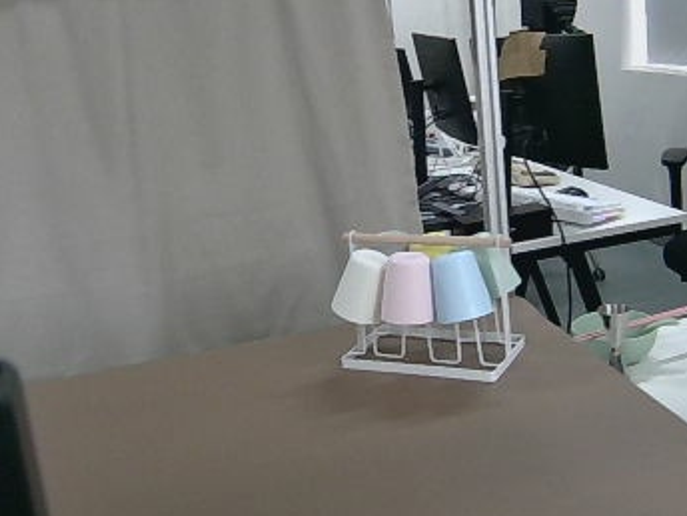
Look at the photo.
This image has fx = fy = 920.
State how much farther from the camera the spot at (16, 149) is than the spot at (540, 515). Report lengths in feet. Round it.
3ft
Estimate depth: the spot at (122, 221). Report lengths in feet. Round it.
6ft
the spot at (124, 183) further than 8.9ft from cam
No
